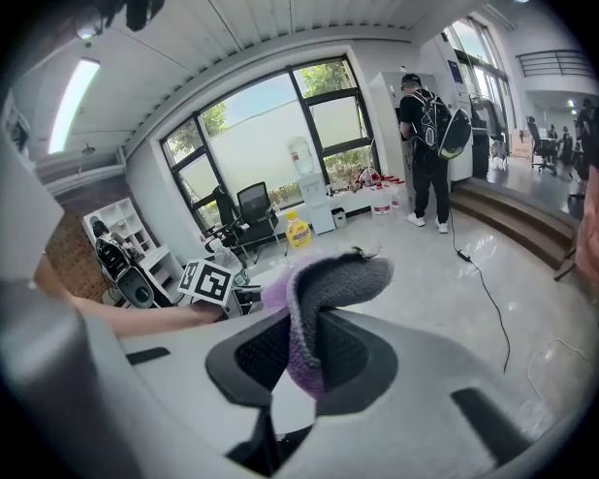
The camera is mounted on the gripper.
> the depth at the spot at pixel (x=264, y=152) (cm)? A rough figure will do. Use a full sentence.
From the lens, the spot at pixel (x=264, y=152) is about 214 centimeters away.
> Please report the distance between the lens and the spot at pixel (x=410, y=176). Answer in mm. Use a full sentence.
Measured from the camera, the spot at pixel (x=410, y=176) is 1505 millimeters away.
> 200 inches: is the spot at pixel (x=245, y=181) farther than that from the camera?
No.
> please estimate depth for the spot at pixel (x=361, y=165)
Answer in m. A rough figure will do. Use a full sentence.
In this image, the depth of the spot at pixel (x=361, y=165) is roughly 2.17 meters.
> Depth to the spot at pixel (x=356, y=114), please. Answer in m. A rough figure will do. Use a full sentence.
The spot at pixel (x=356, y=114) has a depth from the camera of 1.81 meters.
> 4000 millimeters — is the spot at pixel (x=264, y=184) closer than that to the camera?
Yes.
